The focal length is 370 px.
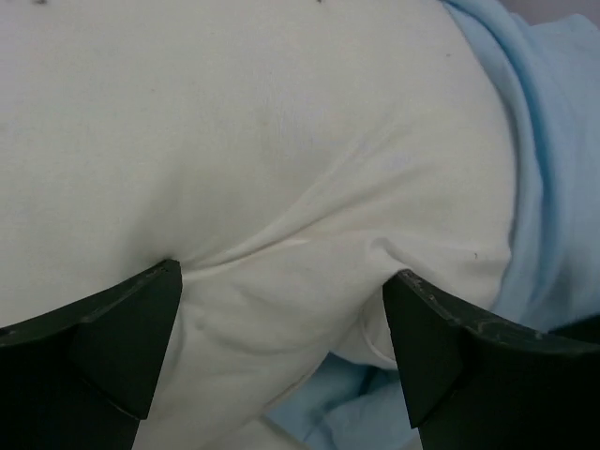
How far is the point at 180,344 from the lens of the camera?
0.142m

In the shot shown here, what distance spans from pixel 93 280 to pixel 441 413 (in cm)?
12.4

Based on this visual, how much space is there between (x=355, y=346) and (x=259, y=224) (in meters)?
0.067

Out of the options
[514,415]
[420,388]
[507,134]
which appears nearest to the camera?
[514,415]

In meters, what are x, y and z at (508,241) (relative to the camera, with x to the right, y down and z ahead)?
(0.101, 0.006, 0.172)

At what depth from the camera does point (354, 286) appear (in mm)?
139

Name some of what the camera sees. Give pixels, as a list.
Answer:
- pillow (280,121)

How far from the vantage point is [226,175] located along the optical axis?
149 millimetres

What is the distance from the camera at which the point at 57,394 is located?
7.5 centimetres

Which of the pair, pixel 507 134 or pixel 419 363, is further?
pixel 507 134

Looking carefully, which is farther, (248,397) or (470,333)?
(248,397)

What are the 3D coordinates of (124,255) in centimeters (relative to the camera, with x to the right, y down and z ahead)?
(-6.5, 1.0, 14.1)

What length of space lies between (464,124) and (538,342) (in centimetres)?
13.2

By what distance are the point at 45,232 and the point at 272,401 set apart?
0.113 meters

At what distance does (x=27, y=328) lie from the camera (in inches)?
3.17

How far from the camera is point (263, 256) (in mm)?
145

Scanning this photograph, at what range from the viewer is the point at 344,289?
139 mm

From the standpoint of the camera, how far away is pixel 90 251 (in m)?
0.138
